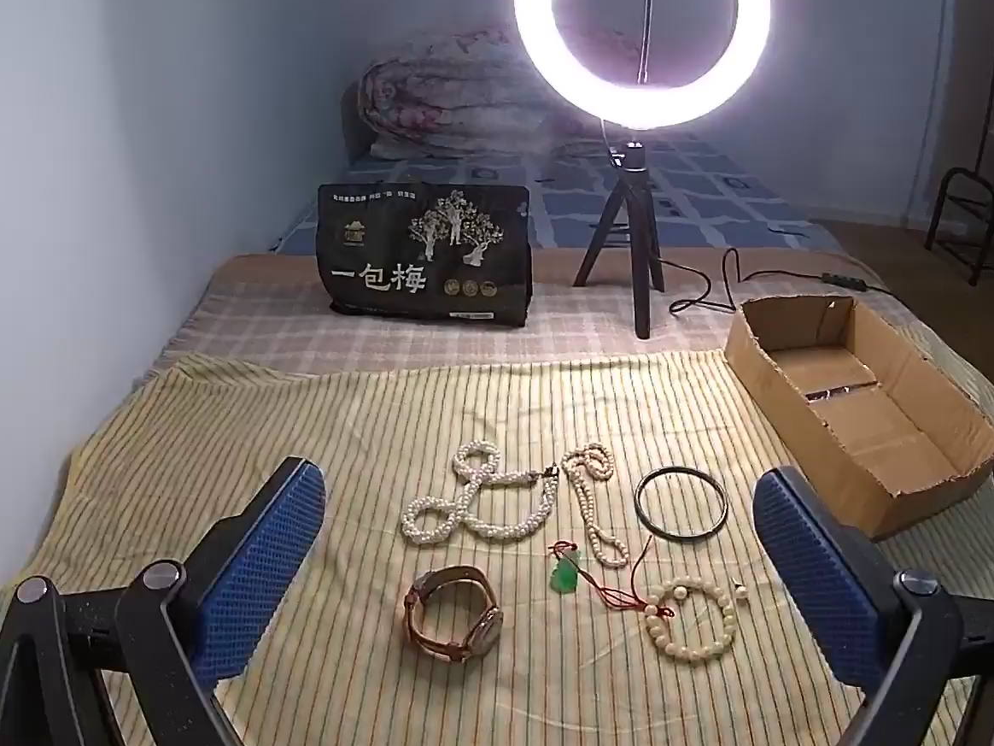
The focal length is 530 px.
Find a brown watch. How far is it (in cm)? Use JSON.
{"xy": [486, 628], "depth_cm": 25.9}
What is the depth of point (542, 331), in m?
0.561
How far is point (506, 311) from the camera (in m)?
0.557
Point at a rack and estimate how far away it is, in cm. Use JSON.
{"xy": [969, 208], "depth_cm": 148.6}
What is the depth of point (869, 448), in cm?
38.8
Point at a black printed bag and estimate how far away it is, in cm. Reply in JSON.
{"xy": [400, 249], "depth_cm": 54.6}
